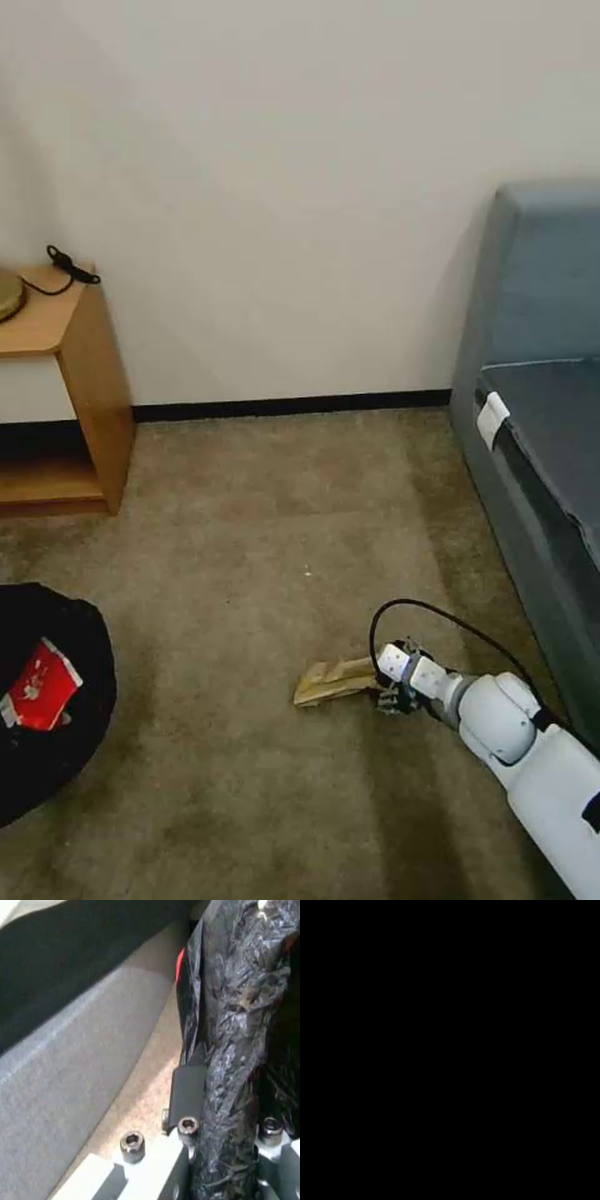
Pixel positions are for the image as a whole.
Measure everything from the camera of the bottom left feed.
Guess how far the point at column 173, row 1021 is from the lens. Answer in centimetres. 72.5 centimetres
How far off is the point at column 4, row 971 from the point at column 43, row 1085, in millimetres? 133 millimetres
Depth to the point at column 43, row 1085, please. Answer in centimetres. 44.0 centimetres
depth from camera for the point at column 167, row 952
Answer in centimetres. 77.3 centimetres
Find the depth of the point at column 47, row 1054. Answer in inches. 17.4 inches
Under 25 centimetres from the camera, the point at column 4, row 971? no
